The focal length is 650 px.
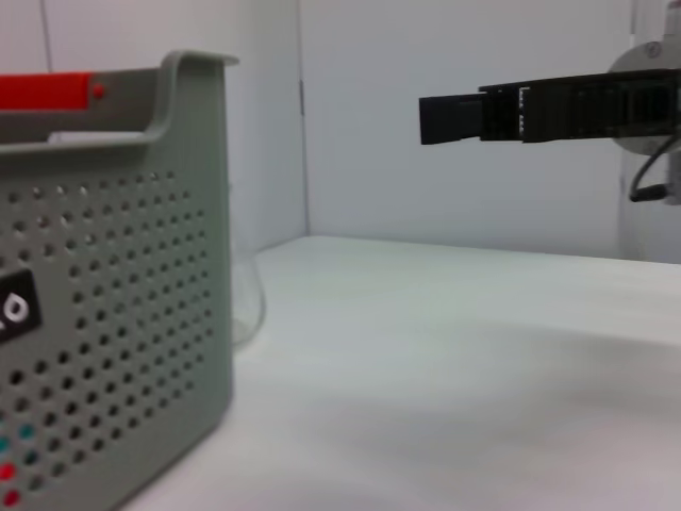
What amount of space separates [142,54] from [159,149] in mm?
362

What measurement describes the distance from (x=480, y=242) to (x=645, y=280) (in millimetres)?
209

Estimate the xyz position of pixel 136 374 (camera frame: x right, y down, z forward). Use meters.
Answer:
(-0.085, 0.049, 0.281)

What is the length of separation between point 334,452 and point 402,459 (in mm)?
34

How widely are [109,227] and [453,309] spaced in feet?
1.167

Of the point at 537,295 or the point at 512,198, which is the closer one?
the point at 537,295

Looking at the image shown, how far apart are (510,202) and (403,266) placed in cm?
16.6

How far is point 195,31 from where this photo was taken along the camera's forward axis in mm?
659

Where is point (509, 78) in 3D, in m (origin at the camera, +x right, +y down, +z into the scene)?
(0.198, -0.205, 0.737)

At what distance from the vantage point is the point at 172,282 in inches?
11.80

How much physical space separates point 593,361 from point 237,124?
46.6cm

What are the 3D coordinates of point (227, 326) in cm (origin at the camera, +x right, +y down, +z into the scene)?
(-5.7, 3.6, 34.6)

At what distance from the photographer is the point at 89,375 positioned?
0.851 ft

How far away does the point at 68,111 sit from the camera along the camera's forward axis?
416mm

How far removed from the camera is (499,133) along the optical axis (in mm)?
311

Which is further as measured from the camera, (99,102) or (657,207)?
(657,207)

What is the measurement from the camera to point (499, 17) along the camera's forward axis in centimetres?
72.5

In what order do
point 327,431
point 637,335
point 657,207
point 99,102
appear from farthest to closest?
point 657,207 > point 637,335 > point 99,102 > point 327,431

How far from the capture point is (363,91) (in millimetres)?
810

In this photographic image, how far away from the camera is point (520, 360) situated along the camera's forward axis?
443 mm

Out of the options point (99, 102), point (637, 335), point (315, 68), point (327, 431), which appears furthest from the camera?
point (315, 68)

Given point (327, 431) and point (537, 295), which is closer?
point (327, 431)

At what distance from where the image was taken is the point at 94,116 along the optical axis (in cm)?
40.8
